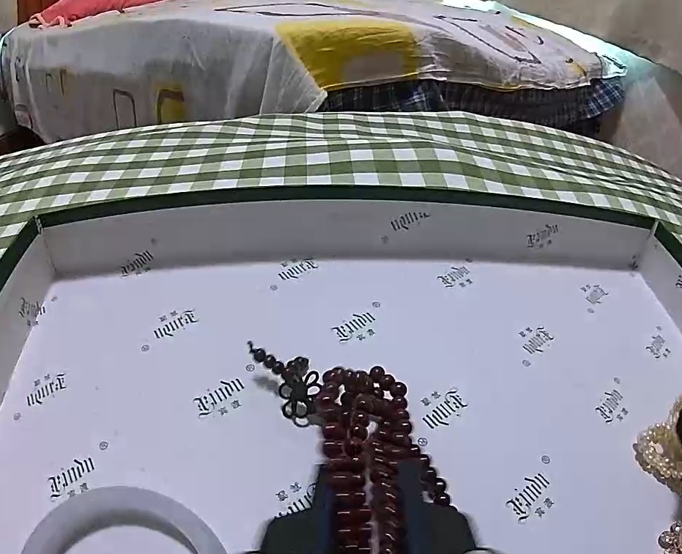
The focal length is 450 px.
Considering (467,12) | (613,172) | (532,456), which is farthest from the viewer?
(467,12)

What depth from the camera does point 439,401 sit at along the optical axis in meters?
0.15

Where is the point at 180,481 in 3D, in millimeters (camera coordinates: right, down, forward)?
(-50, 60, 121)

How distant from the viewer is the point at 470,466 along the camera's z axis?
13.0 cm

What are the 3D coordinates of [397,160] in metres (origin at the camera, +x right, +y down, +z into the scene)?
(0.036, -0.079, 0.293)

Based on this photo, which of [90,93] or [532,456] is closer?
[532,456]

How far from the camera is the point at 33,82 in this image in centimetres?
111.1

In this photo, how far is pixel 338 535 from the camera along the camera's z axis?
93 millimetres

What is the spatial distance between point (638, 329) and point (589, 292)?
3.3cm

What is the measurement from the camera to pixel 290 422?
0.14m

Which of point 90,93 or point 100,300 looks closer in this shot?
point 100,300

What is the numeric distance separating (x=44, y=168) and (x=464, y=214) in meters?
0.32

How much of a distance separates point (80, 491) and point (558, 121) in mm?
1283

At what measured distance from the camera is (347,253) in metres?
0.21

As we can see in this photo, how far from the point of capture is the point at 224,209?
0.633ft

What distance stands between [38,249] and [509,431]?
0.712 ft

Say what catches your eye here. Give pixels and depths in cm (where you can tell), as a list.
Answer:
- bed (289, 45): 43.5 cm
- dark red bead string (368, 462)

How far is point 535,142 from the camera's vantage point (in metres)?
0.43
